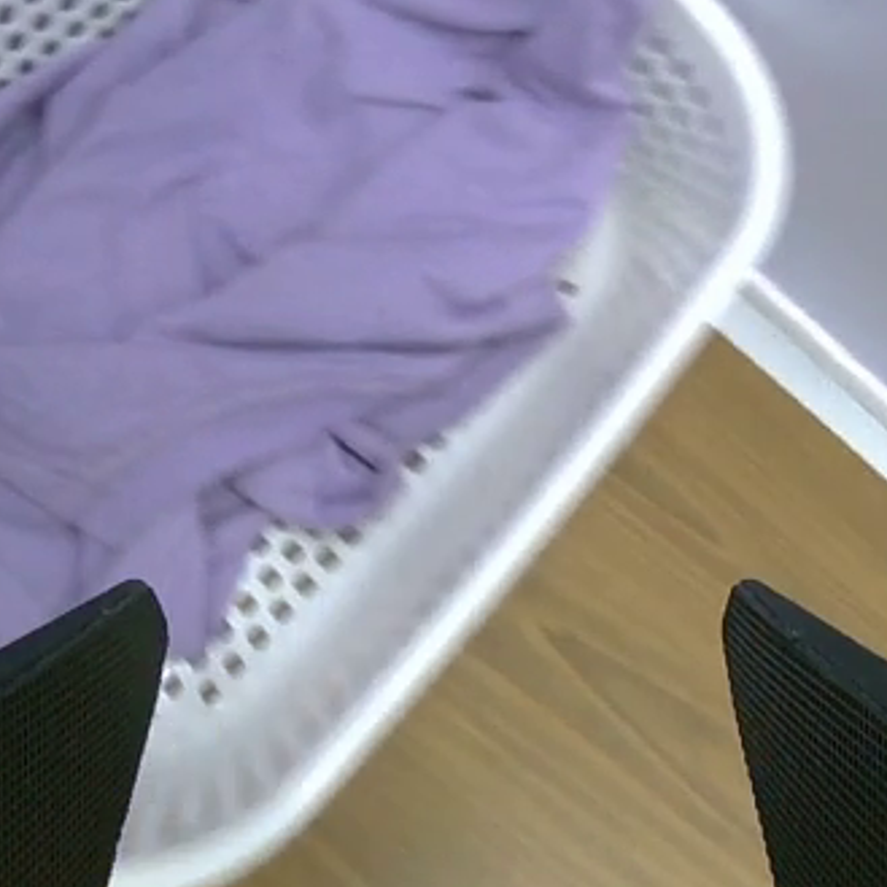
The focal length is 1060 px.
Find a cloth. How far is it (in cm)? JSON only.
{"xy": [155, 308], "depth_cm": 36.0}
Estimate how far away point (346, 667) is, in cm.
34.1
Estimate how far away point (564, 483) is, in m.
0.309
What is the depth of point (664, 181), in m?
0.386
